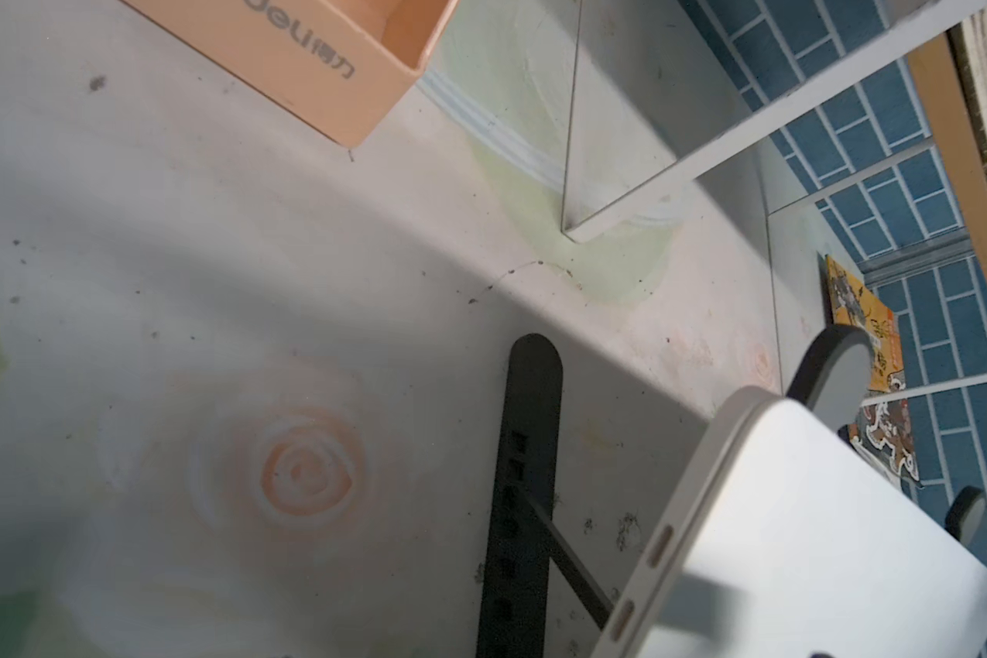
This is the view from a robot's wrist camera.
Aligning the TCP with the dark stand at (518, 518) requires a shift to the left.
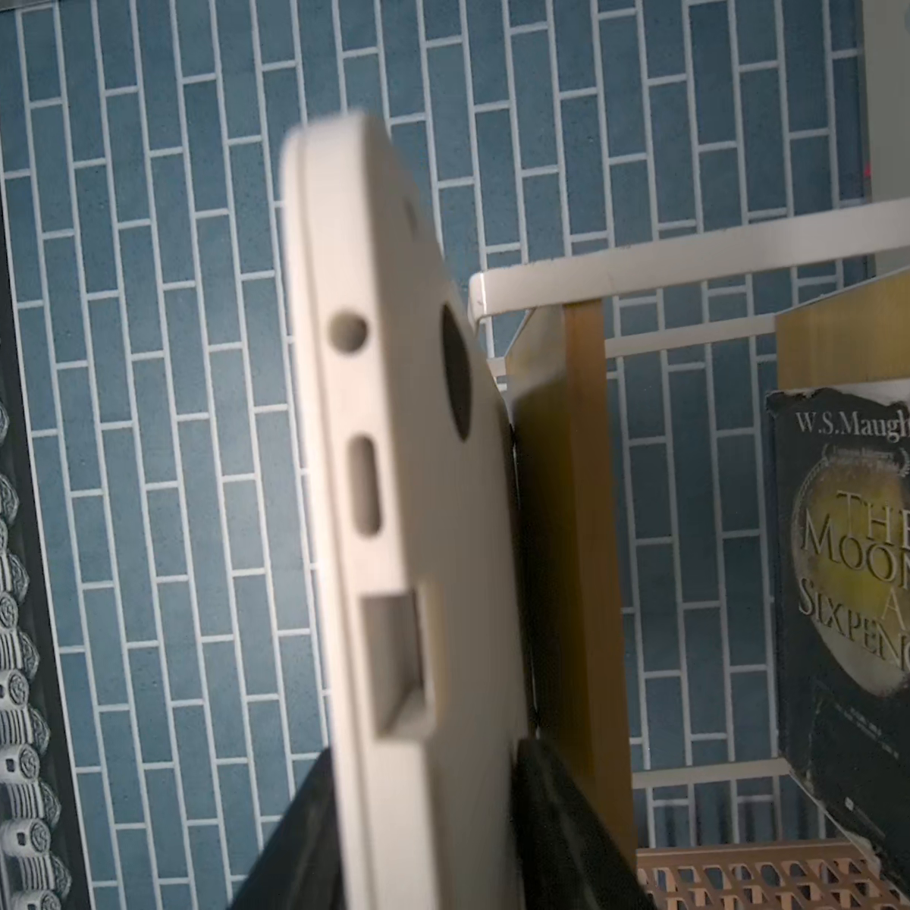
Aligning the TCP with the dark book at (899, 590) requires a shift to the right.
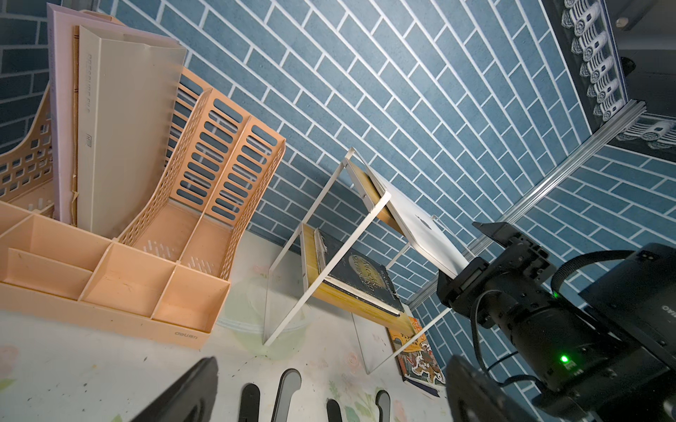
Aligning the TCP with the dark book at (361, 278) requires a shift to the right.
